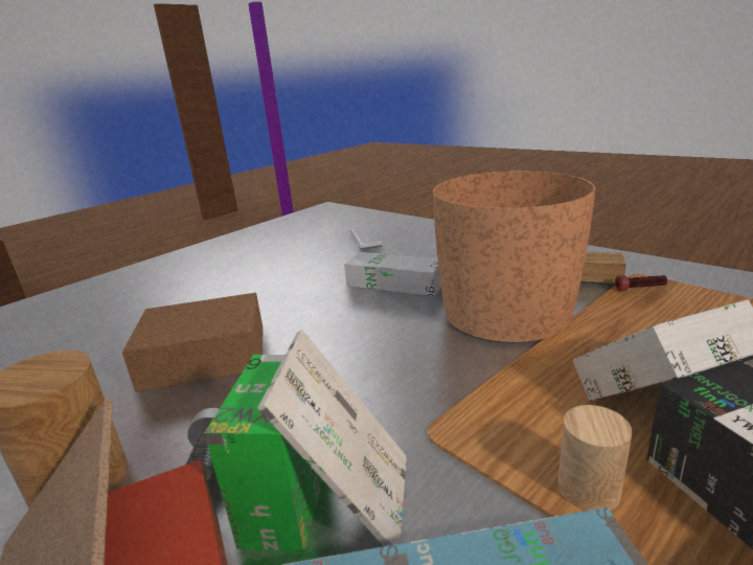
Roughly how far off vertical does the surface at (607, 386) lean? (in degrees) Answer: ~0 deg
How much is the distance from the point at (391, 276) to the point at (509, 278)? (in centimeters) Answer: ~16 cm
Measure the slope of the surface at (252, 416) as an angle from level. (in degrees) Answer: ~0 deg
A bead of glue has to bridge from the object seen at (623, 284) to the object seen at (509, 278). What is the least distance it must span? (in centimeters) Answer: ~6 cm
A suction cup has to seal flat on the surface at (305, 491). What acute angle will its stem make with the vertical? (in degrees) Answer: ~90 deg
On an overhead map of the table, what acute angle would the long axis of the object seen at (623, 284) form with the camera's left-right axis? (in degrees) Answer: ~1 deg
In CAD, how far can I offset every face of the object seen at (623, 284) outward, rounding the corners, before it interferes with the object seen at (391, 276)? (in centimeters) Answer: ~17 cm
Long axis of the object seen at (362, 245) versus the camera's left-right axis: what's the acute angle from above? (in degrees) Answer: ~77 deg
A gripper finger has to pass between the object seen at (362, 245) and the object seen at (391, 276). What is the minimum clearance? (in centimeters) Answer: ~8 cm
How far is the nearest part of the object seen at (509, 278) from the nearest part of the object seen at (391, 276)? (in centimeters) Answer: ~2 cm
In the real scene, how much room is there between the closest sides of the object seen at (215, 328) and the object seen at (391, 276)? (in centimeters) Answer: ~11 cm
